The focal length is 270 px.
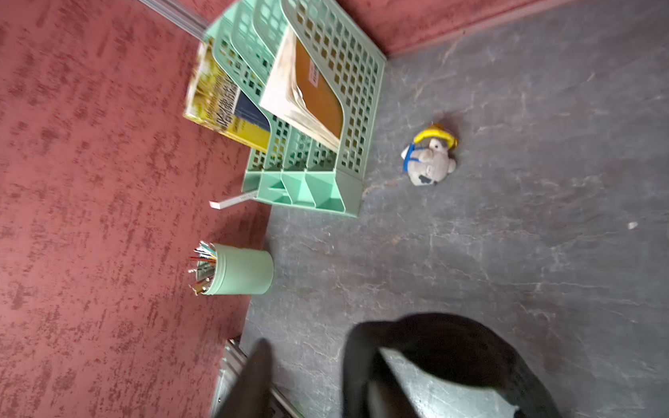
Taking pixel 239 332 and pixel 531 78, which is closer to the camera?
pixel 531 78

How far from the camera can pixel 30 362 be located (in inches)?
18.10

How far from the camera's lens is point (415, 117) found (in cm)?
50.6

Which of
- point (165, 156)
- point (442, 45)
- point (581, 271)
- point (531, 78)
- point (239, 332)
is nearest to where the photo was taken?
point (581, 271)

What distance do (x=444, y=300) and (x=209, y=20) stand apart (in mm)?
728

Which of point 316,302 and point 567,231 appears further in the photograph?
point 316,302

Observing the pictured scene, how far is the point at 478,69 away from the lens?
449mm

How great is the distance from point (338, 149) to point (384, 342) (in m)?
0.424

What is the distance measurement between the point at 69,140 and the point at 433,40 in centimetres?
71.4

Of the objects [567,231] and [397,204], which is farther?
[397,204]

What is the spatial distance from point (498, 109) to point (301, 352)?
546 millimetres

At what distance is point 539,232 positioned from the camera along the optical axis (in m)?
0.362

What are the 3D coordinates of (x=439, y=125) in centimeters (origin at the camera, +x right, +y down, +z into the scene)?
(16.8, -12.8, 45.1)

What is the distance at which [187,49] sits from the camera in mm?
600

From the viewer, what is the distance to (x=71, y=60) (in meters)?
0.456

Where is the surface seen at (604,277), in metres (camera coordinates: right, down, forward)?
(0.290, 0.069, 0.320)

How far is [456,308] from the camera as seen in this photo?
404mm

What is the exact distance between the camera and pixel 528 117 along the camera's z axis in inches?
15.46

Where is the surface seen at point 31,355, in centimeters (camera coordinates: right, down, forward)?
(-56.7, 25.6, 46.0)

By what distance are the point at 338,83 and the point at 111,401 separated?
2.603ft

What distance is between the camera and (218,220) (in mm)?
703

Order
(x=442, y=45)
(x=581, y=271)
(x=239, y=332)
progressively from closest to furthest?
(x=581, y=271), (x=442, y=45), (x=239, y=332)

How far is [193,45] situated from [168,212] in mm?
379
